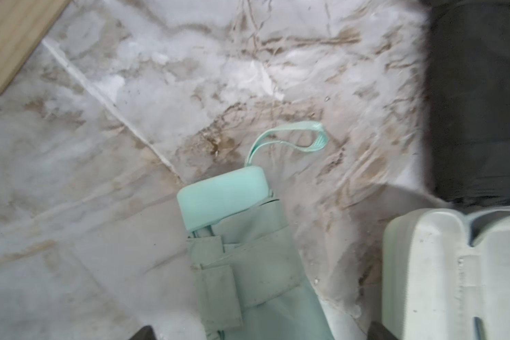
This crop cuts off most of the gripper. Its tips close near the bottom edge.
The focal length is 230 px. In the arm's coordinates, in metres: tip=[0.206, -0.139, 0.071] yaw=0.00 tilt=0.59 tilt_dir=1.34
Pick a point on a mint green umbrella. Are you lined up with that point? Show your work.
Mint green umbrella: at (258, 276)
Spot straight below the gripper: (257, 316)
Gap right in the image ≈ 0.001 m
Gap up in the image ≈ 0.019 m
Image right, in the arm's axes = (cos(yaw), sin(yaw)) = (cos(0.00), sin(0.00)) = (1.000, 0.000)
Image up, in the arm's axes = (-sin(yaw), cos(yaw)) = (0.000, 1.000)
Move = gap right × image right + gap up × image up = 0.001 × (1.000, 0.000) + 0.019 × (0.000, 1.000) = (0.001, 0.019) m
New position = tip + move = (0.206, -0.139) + (0.001, 0.019) = (0.207, -0.120) m
Distance to move = √(0.001² + 0.019²) = 0.019 m
Lined up (within 0.02 m)? 0.019 < 0.02, so yes
